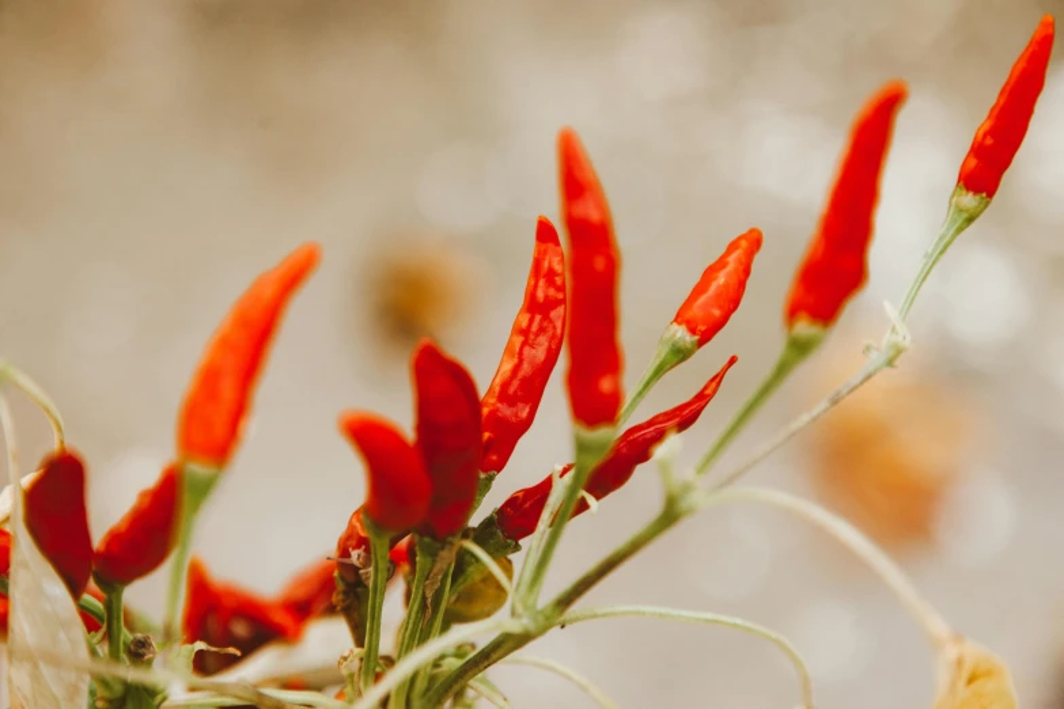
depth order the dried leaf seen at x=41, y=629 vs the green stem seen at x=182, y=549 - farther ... the dried leaf
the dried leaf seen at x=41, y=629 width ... 0.4 inches
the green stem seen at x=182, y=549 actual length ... 0.9 inches
